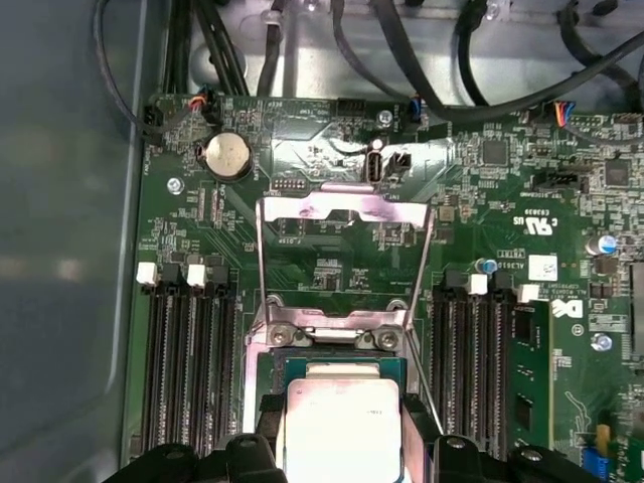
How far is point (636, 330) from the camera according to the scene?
0.18m

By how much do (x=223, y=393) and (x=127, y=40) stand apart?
0.515 feet

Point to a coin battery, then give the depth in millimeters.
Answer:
[226, 156], 177 millimeters

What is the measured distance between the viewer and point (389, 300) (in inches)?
7.03

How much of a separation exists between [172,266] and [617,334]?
19.7cm

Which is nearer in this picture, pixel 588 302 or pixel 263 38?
pixel 588 302

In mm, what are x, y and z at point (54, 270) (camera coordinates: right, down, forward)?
(-86, 8, 129)

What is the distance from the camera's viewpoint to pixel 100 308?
0.16 m

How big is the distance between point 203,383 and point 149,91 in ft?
0.45

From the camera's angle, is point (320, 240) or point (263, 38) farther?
point (263, 38)

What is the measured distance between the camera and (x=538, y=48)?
20.4 cm

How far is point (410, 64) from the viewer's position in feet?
0.47

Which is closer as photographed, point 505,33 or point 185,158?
point 185,158

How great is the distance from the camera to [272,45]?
203 mm

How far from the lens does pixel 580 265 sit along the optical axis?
181 millimetres

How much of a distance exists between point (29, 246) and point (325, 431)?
0.380ft

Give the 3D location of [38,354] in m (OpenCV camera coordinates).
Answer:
(-0.087, 0.034, 0.122)

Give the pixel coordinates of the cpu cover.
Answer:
(342, 208)

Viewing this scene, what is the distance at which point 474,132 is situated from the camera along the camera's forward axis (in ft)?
0.61
